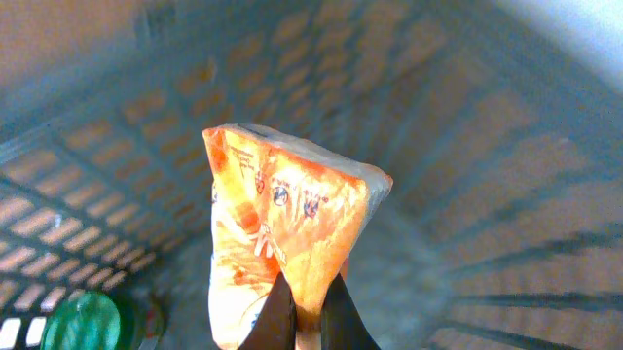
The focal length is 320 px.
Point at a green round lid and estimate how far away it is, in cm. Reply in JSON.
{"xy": [83, 327], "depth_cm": 26.1}
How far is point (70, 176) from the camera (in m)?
0.20
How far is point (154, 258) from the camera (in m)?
0.34
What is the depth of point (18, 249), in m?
0.23
